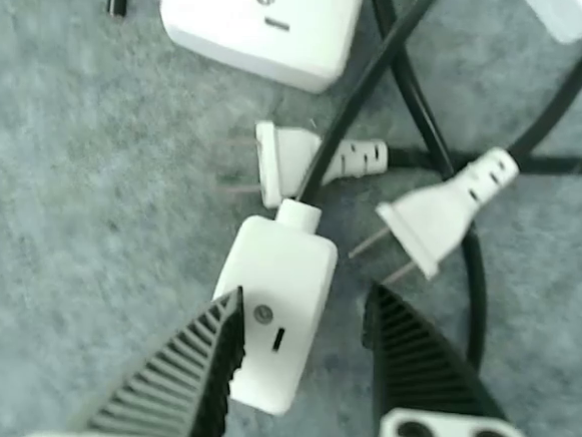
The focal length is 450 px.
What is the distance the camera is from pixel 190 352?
9.2cm

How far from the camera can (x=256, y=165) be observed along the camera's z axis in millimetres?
124

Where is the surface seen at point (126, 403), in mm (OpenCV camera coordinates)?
(-29, 32, 80)

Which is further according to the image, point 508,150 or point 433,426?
point 508,150

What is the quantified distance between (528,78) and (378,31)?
43 mm

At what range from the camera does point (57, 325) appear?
5.01 inches

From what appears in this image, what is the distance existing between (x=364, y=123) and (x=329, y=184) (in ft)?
0.062

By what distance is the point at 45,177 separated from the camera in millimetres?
123

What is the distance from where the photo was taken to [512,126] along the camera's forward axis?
0.418 ft

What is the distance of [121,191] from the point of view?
0.124m

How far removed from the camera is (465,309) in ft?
0.435

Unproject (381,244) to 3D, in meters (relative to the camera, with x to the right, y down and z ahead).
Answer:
(0.025, 0.007, 0.128)

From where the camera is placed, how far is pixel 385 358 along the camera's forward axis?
91 mm

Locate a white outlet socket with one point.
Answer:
[275, 327]

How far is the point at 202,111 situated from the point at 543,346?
118 mm

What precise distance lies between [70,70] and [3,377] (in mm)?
87

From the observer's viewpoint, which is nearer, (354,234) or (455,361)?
(455,361)
